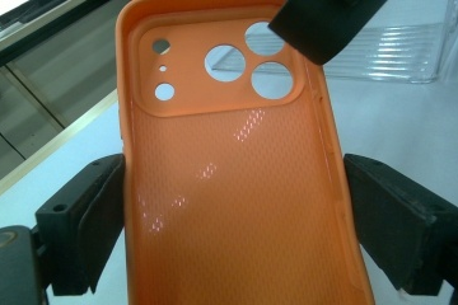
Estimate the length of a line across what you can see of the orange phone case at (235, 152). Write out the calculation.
Actual size ≈ 6.7 cm
Edge pixels: (126, 158), (338, 147)
Apparent size = √((338 - 126)² + (158 - 147)²) = 212 px
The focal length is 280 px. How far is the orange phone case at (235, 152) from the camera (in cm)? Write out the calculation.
Distance from the camera = focal length · actual size / apparent size = 280 · 6.7 / 212 = 8.8 cm
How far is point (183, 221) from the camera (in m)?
0.088
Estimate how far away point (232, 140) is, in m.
0.094
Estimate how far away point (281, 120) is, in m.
0.096
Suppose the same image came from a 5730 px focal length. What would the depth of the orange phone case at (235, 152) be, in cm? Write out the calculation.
Distance from the camera = focal length · actual size / apparent size = 5730 · 6.7 / 212 = 181.1 cm
